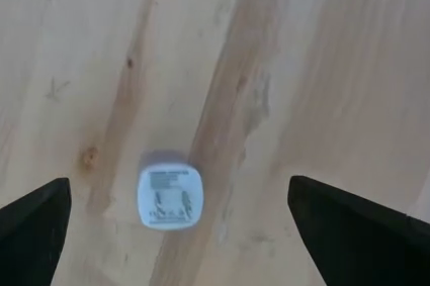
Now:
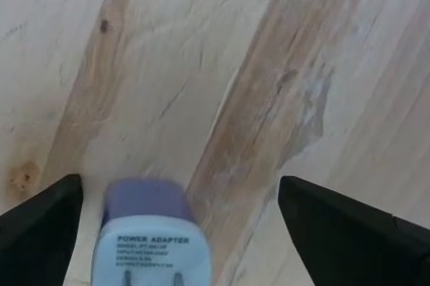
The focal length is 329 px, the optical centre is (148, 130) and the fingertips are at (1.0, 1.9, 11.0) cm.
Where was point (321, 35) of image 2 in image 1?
[258, 56]
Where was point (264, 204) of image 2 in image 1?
[239, 163]
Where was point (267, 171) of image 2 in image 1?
[238, 140]
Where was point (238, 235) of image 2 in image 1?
[224, 188]
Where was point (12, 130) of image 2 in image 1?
[80, 129]
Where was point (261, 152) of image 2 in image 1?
[232, 129]
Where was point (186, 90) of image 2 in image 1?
[181, 96]
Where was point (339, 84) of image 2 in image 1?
[274, 83]
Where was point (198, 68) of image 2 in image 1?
[186, 82]
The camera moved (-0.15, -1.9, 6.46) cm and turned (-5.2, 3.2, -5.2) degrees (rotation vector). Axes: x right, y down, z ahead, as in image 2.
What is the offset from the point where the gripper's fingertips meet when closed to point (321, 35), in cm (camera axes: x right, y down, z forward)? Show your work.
In image 1: (258, 56)
Lens distortion: small
Without the rotation = (258, 56) rotated by (5.2, -3.2, 5.2) degrees = (248, 35)
Disparity in x = 248 − 321 = -73 px
Pixels from centre = 248 − 148 = 100 px
Depth = (focal length × move right − pixels from centre × move ahead) ÷ disparity = (329 × (-0.15) − 100 × 6.46) ÷ (-73) = (-49.35 − 646) ÷ (-73) = -695.35 ÷ (-73) = 9.5 cm
Right of the camera = (x − centre x) × depth ÷ focal length = (321 − 148) × 9.5 ÷ 329 = 5.0 cm
Down from the camera = (y − centre y) × depth ÷ focal length = (35 − 130) × 9.5 ÷ 329 = -2.7 cm
From the fingertips = (right, down, depth) − fingertips = (5.0, -2.7, 9.5) − (1.0, 1.9, 11.0) = (4.0, -4.6, -1.5) cm
Between the fingers? no
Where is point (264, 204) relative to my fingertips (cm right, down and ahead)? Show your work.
In image 1: (239, 163)
Lens distortion: small
Without the rotation = (239, 163) rotated by (5.2, -3.2, 5.2) degrees = (217, 140)
Disparity in y = 140 − 204 = -64 px
Pixels from centre = 140 − 130 = 10 px
Depth = (focal length × move down − pixels from centre × move ahead) ÷ disparity = (329 × (-1.9) − 10 × 6.46) ÷ (-64) = (-625.1 − 64.6) ÷ (-64) = -689.7 ÷ (-64) = 10.8 cm
Right of the camera = (x − centre x) × depth ÷ focal length = (264 − 148) × 10.8 ÷ 329 = 3.8 cm
Down from the camera = (y − centre y) × depth ÷ focal length = (204 − 130) × 10.8 ÷ 329 = 2.4 cm
From the fingertips = (right, down, depth) − fingertips = (3.8, 2.4, 10.8) − (1.0, 1.9, 11.0) = (2.8, 0.5, -0.2) cm
Between the fingers? maybe
